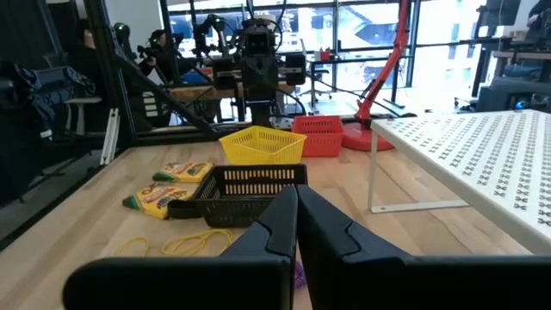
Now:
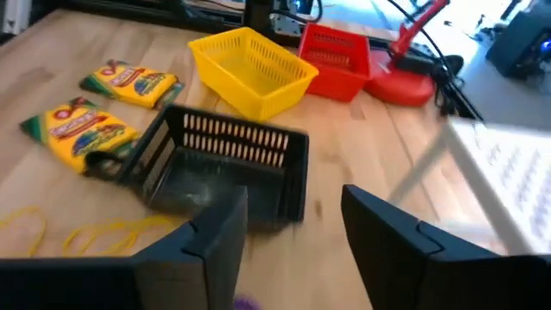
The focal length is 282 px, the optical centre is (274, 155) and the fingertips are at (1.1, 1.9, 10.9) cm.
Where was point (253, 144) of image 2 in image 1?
[272, 180]
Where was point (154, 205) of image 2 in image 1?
[214, 222]
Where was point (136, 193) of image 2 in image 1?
[202, 217]
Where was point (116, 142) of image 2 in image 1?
[183, 198]
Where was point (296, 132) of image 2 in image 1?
[297, 164]
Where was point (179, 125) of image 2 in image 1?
[222, 178]
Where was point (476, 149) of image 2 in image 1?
[390, 126]
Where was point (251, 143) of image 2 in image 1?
[270, 180]
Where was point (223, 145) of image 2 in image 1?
[252, 187]
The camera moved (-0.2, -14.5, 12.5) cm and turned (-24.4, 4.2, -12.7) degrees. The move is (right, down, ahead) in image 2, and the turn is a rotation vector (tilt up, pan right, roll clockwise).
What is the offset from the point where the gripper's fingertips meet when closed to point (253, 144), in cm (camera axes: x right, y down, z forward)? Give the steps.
Same point in image 1: (272, 180)
Lens distortion: small
Corrected for the turn = (272, 180) rotated by (24.4, -4.2, 12.7) degrees = (259, 53)
Parallax in y = 53 - 144 = -91 px
Pixels from centre = 53 - 155 = -102 px
Depth = (focal length × move down - pixels from centre × move ahead) / parallax = (282 × (-14.5) - (-102) × 12.5) / (-91) = (-4089 - (-1275)) / (-91) = -2814 / (-91) = 30.9 cm
Right of the camera = (x - centre x) × depth / focal length = (253 - 274) × 30.9 / 282 = -2.3 cm
Down from the camera = (y - centre y) × depth / focal length = (144 - 155) × 30.9 / 282 = -1.2 cm
From the fingertips = (right, down, depth) - fingertips = (-2.3, -1.2, 30.9) - (1.1, 1.9, 10.9) = (-3.4, -3.1, 20.0) cm
Would the fingertips close on that exact spot? no
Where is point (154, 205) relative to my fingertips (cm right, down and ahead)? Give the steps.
Same point in image 1: (214, 222)
Lens distortion: small
Corrected for the turn = (214, 222) rotated by (24.4, -4.2, 12.7) degrees = (192, 83)
Parallax in y = 83 - 205 = -122 px
Pixels from centre = 83 - 155 = -72 px
Depth = (focal length × move down - pixels from centre × move ahead) / parallax = (282 × (-14.5) - (-72) × 12.5) / (-122) = (-4089 - (-900)) / (-122) = -3189 / (-122) = 26.1 cm
Right of the camera = (x - centre x) × depth / focal length = (154 - 274) × 26.1 / 282 = -11.1 cm
Down from the camera = (y - centre y) × depth / focal length = (205 - 155) × 26.1 / 282 = 4.6 cm
From the fingertips = (right, down, depth) - fingertips = (-11.1, 4.6, 26.1) - (1.1, 1.9, 10.9) = (-12.2, 2.7, 15.2) cm
Would the fingertips close on that exact spot? no
